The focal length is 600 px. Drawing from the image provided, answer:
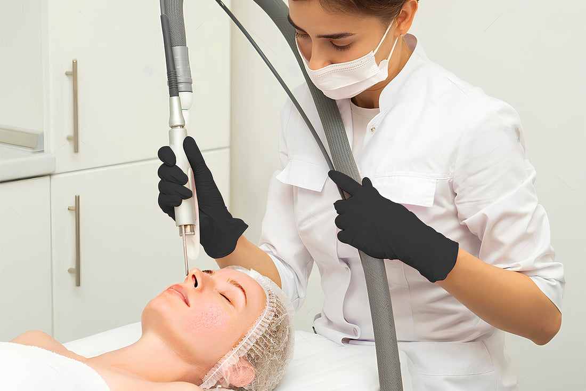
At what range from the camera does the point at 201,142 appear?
94.3 inches

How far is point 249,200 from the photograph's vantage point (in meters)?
2.58

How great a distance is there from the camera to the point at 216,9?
7.63ft

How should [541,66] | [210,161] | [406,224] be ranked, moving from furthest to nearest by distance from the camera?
[210,161] → [541,66] → [406,224]

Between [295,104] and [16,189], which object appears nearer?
[295,104]

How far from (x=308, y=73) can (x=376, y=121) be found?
180mm

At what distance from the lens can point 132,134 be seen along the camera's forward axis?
2139mm

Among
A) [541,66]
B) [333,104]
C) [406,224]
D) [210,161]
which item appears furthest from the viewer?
[210,161]

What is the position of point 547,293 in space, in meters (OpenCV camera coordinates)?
(0.48, 0.19, 1.14)

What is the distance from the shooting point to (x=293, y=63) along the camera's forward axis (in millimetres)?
2326

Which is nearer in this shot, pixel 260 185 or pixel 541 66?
pixel 541 66

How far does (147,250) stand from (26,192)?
530 mm

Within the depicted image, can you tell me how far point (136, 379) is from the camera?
109cm

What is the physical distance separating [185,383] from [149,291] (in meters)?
1.30

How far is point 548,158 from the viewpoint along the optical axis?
1834 mm

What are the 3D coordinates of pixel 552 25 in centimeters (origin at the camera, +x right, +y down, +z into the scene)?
(75, -49, 175)

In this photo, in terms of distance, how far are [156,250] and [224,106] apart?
0.64 meters

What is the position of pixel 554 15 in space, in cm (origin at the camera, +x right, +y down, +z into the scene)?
(76, -52, 174)

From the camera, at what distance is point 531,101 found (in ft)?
6.01

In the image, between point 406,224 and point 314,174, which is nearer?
point 406,224

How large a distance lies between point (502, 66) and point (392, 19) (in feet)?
2.76

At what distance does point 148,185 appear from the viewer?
2.22m

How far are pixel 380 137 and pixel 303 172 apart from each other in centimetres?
20
